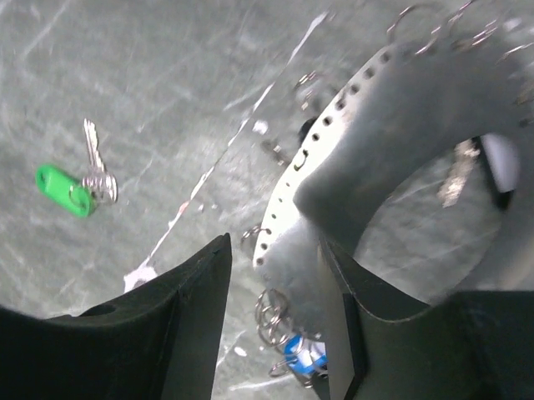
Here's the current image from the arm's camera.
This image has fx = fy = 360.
In this gripper-camera shot, is the silver key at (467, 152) positioned within 7 centimeters of the fingertips, measured point to point? True or false?
False.
The silver key is where the green tag has to end up. Which way does it move, left or right?
Right.
